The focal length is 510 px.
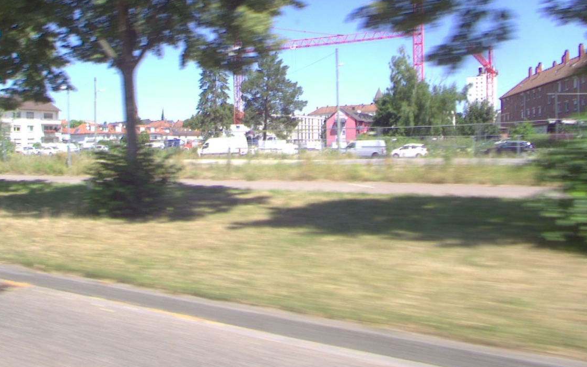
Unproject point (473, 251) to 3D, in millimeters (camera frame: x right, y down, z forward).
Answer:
(2412, 871, 7240)

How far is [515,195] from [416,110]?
62005mm

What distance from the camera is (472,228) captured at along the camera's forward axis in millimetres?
9275

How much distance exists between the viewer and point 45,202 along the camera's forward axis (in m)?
14.8

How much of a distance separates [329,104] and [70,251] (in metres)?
38.9

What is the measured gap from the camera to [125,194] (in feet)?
40.0

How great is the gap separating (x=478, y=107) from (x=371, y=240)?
72938mm

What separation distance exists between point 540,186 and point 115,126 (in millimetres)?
9308

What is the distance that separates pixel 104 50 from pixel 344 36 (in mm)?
6884

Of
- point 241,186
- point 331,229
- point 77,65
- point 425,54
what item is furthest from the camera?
point 241,186

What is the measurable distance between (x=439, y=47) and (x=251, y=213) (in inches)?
218

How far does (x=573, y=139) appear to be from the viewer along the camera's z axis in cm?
755

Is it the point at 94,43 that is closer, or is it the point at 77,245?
the point at 77,245

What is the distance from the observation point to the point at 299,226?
32.3ft

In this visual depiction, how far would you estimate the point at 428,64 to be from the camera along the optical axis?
28.4 ft

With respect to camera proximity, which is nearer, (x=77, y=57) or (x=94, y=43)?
(x=77, y=57)

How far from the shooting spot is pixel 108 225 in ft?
31.8

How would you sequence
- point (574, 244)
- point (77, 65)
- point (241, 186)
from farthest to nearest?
point (241, 186), point (77, 65), point (574, 244)

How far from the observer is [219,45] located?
10.6 metres

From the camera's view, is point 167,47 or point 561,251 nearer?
point 561,251

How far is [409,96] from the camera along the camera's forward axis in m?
66.4

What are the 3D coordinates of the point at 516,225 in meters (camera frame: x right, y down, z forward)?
(3.00, 0.53, 7.30)

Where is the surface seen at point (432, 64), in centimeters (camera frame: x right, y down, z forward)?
(230, -192, 871)
